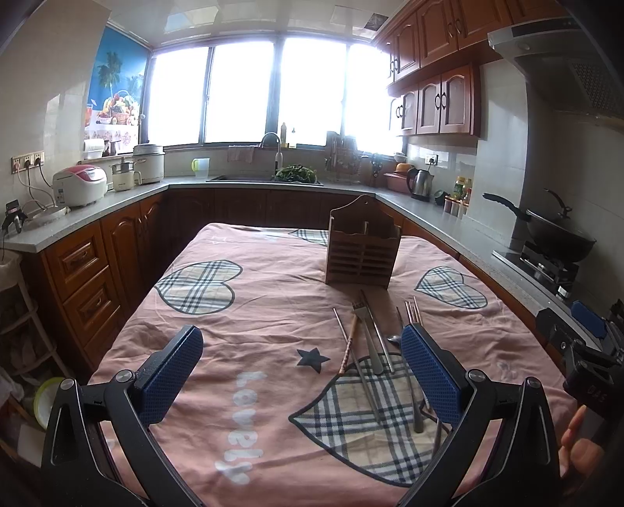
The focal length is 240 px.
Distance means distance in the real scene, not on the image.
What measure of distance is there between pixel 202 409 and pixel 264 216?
142.1 centimetres

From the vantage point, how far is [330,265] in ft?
1.61

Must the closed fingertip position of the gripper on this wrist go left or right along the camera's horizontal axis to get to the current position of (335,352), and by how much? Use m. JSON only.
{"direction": "right", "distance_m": 0.050}

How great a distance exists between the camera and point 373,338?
0.35 m

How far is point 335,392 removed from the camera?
25.8 cm

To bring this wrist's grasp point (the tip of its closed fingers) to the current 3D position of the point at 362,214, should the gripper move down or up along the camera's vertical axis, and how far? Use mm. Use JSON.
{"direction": "up", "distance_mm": 124}

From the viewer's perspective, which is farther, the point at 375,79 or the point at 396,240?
the point at 375,79

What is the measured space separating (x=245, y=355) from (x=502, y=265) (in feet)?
2.39

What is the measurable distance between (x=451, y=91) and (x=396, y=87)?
67.2 centimetres

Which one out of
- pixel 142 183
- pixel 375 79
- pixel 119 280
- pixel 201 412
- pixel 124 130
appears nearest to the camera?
pixel 201 412

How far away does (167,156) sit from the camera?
6.154 feet

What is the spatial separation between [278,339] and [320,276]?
0.22 metres

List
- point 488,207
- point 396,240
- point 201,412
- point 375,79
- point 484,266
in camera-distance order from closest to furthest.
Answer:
point 201,412, point 396,240, point 484,266, point 488,207, point 375,79

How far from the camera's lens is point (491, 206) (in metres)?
0.82

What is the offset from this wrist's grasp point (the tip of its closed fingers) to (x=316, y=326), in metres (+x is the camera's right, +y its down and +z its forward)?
(0.025, 0.078, 0.242)

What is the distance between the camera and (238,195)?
4.895ft

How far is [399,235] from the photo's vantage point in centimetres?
45.2

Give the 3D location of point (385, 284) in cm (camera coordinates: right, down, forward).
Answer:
(18.5, 6.3, 49.9)

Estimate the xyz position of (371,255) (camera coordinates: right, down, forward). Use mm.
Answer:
(145, -1, 474)

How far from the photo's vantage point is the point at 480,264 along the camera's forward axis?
0.57 meters

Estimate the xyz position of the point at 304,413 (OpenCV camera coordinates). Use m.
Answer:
(0.004, 0.175, 0.226)

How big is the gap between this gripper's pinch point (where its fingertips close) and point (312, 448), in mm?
166

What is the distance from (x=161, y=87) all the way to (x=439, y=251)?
272.5 centimetres

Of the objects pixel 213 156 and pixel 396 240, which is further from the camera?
pixel 213 156

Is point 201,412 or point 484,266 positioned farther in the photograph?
point 484,266

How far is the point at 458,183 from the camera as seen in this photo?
1.27 metres

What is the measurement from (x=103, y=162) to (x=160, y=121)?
96.0 cm
